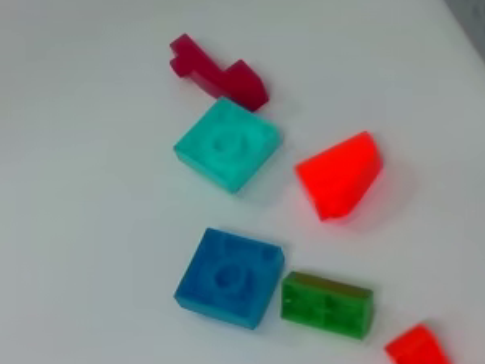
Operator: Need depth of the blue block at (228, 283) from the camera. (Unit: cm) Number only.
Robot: 36.1
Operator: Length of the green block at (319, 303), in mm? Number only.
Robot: 34
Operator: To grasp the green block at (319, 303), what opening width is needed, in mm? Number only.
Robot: 18
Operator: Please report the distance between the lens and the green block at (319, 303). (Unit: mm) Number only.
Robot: 348
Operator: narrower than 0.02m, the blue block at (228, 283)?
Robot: no
